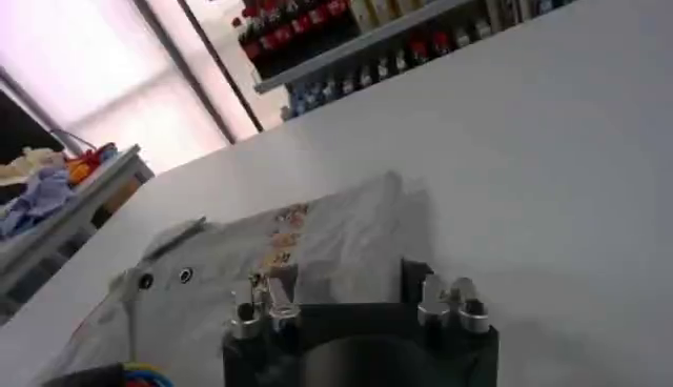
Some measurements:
[INFO] which nearer the point at column 203, row 49 vs the point at column 354, row 222: The point at column 354, row 222.
[INFO] viewer distance to the point at column 405, row 69: 1.25 m.
[INFO] the point at column 394, row 103 or the point at column 31, row 198 farther away: The point at column 31, row 198.
[INFO] the point at column 304, row 101 depth value: 1.44 m.
